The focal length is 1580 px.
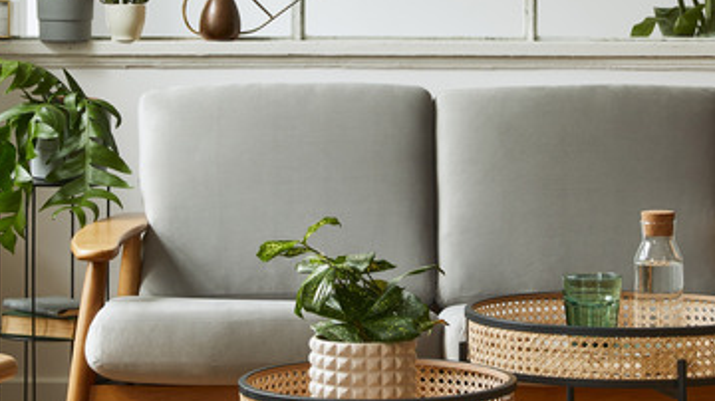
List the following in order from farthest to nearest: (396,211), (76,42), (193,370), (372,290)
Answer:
(76,42) > (396,211) > (193,370) > (372,290)

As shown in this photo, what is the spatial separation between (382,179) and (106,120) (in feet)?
2.08

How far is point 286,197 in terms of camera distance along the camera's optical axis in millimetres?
3227

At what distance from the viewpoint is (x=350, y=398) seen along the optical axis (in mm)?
2029

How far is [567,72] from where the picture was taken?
13.4ft

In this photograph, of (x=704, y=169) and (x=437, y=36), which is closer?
(x=704, y=169)

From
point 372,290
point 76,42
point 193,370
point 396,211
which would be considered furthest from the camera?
point 76,42

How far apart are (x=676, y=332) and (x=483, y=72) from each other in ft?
6.48

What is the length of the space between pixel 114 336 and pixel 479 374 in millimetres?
821

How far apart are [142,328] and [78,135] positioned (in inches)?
30.5

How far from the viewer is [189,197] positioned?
323 centimetres

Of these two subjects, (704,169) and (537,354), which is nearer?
(537,354)

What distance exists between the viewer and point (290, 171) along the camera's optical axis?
3.24 m

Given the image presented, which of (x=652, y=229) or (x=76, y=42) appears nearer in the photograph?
(x=652, y=229)

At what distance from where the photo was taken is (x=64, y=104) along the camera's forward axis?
3410mm

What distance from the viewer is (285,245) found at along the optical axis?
220 cm

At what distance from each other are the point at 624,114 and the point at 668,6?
0.96 meters

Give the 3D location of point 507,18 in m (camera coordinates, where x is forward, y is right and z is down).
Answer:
(4.11, 0.39, -0.47)

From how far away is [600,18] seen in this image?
162 inches

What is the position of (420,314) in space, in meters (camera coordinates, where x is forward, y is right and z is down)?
(2.07, 0.08, 0.15)

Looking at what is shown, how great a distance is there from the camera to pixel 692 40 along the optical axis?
409 centimetres

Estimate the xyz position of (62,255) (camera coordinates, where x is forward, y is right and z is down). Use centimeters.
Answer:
(410, -77, 14)

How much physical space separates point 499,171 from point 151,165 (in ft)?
2.35
